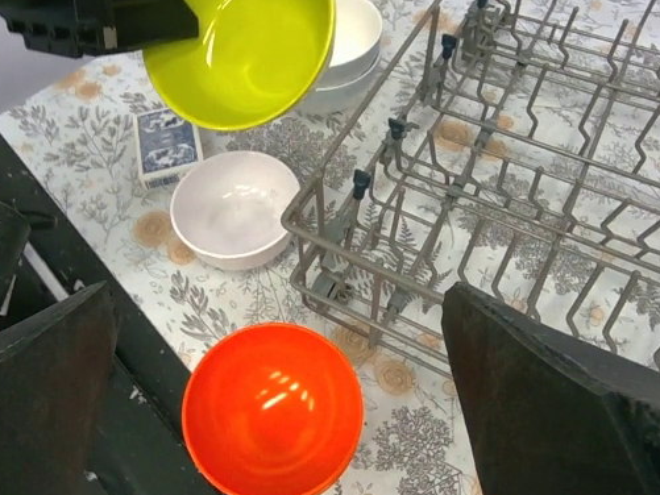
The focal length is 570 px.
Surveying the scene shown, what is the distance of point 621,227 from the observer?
0.52m

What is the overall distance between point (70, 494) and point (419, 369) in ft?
1.18

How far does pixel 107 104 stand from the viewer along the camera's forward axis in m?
0.61

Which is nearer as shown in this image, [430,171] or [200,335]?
[200,335]

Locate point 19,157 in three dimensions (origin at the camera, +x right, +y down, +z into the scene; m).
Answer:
(-0.334, -0.097, 0.579)

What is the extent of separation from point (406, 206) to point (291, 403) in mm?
227

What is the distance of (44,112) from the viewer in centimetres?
60.9

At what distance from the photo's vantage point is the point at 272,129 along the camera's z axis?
1.919 ft

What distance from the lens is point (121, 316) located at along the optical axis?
0.48m

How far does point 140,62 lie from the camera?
2.119 feet

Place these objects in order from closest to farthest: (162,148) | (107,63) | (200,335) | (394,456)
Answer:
(394,456) < (200,335) < (162,148) < (107,63)

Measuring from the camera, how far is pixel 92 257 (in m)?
0.51

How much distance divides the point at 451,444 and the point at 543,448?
0.35 meters

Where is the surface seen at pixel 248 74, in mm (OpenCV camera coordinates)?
(-50, -105, 338)

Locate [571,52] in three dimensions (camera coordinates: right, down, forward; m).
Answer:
(0.261, -0.214, 0.634)

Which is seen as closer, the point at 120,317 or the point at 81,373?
the point at 81,373

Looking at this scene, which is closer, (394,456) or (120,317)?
(394,456)

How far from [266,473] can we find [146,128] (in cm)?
36.7

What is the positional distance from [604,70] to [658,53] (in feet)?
0.18

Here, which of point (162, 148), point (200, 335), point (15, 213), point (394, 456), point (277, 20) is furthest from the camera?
point (162, 148)

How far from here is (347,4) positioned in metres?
0.55

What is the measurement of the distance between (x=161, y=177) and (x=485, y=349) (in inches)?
18.27

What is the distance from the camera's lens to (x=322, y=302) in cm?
45.0
